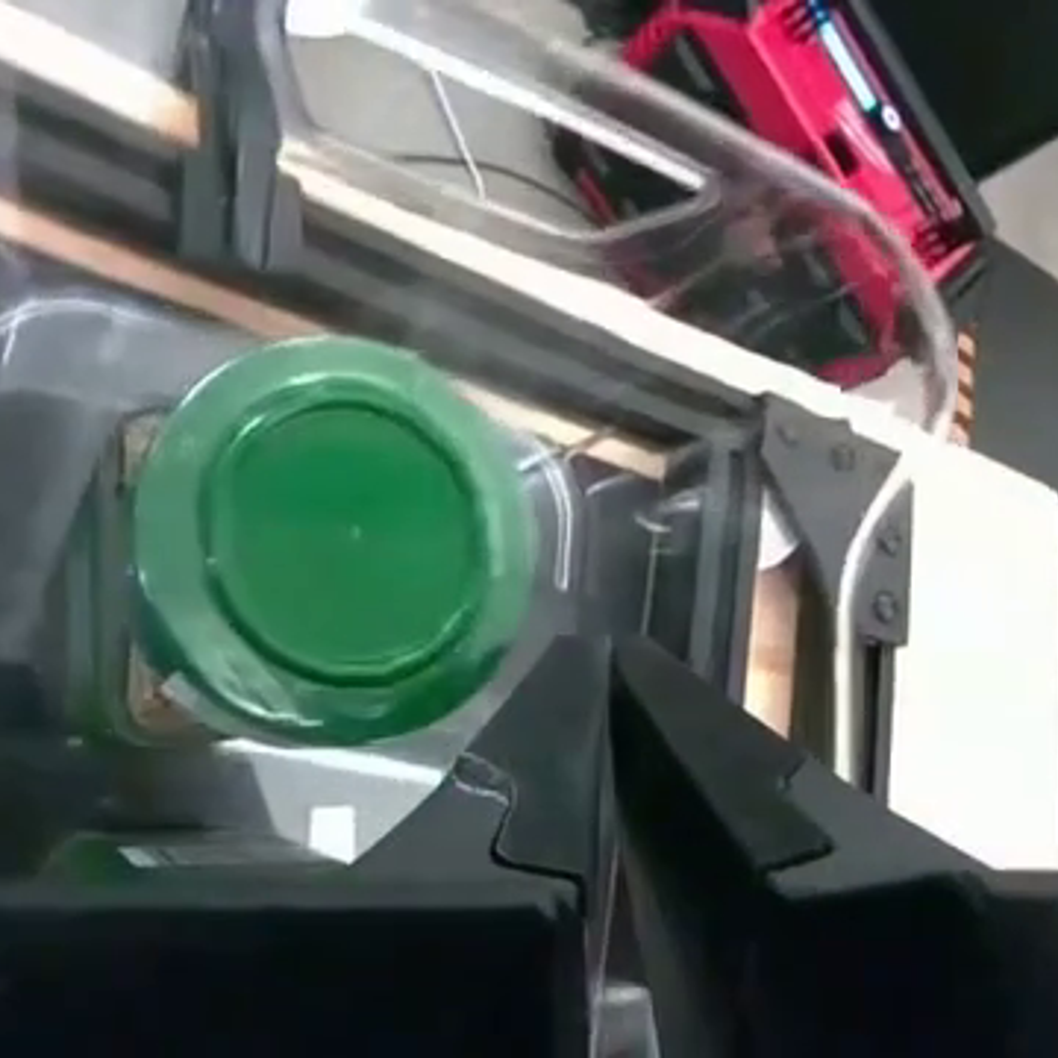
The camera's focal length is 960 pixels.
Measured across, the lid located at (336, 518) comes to 4.4 cm.
